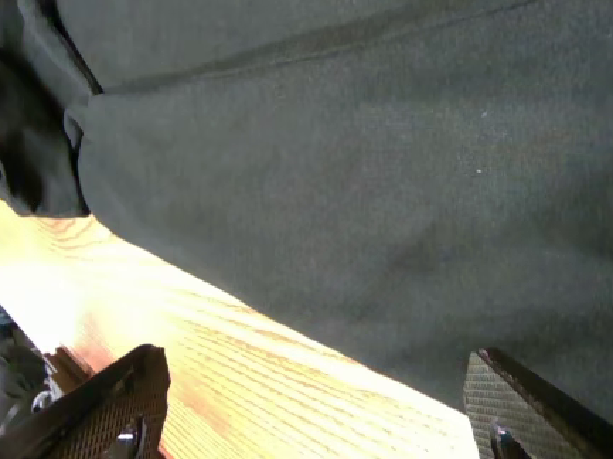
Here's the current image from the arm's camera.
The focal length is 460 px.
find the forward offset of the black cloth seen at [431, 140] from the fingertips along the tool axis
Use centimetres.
6.6 centimetres
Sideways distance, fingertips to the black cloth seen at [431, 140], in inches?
right by 1.4 inches
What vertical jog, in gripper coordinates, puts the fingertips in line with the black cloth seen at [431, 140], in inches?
up by 1.2 inches
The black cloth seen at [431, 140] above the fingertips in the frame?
yes
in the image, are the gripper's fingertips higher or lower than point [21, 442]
higher
